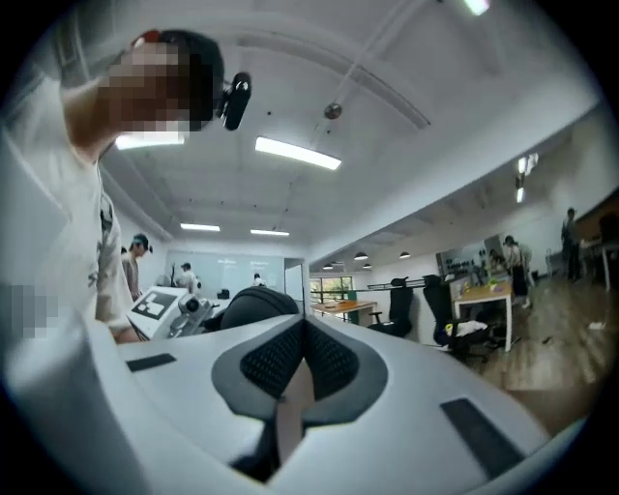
What's the z-distance of the point at (308, 123) from the camera? Use cm.
Around 204 centimetres.
Find the distance between the point at (279, 214) and the camera. Use cm.
Around 512 centimetres.
How far away from the viewer does the point at (271, 247) sit? Use cm.
Around 574 centimetres.
The point at (337, 127) closer than the point at (209, 152)?
Yes.
How far off is the point at (395, 157) from whoever took this picture? Use cm.
Around 229 centimetres.
Checking: how far is the point at (418, 154) from my camera right now? Use cm.
Around 185 centimetres.
